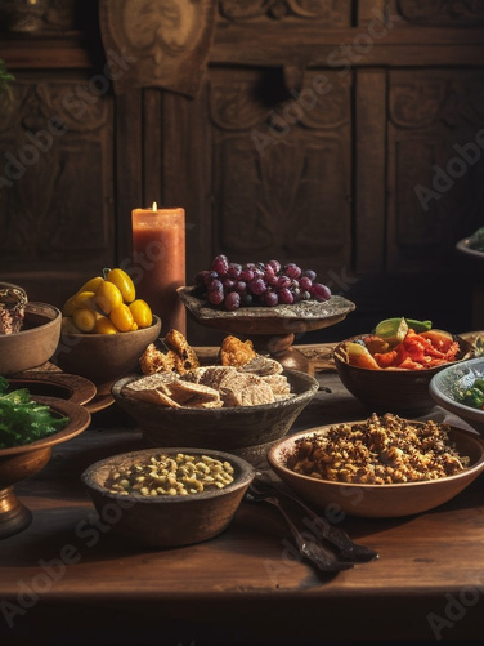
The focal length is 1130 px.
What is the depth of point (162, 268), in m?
2.670
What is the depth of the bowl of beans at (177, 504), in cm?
176.1
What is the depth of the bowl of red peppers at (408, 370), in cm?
239.5
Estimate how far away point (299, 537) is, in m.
1.717
